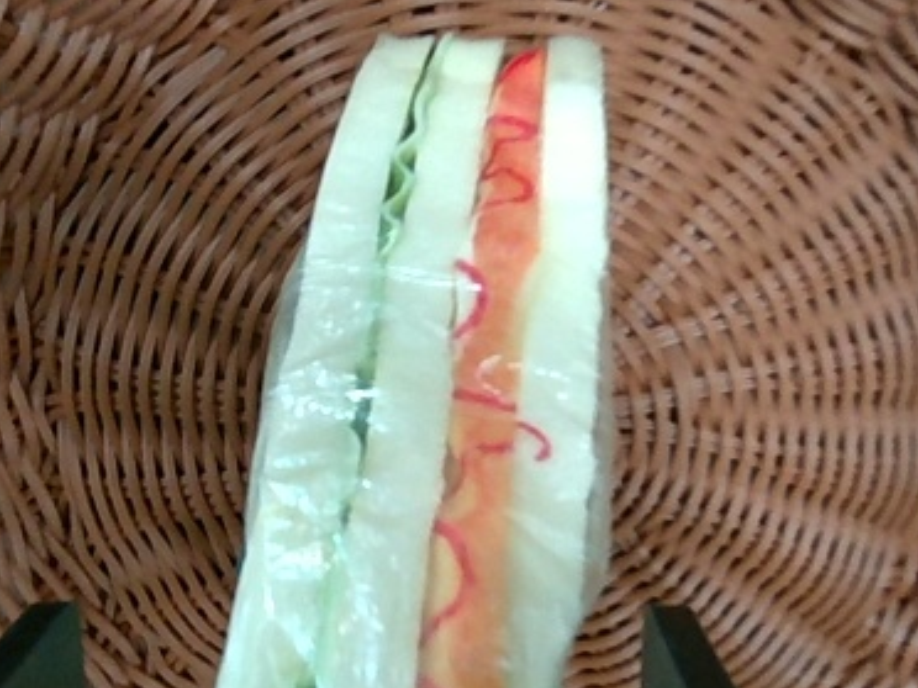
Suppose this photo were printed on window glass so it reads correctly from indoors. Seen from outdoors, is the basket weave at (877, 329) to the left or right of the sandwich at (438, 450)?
left
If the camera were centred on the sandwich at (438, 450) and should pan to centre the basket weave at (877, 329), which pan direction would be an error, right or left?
left
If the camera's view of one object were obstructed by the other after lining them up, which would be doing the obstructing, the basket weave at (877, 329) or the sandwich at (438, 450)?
the sandwich
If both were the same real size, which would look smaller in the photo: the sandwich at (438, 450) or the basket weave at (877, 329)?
the basket weave
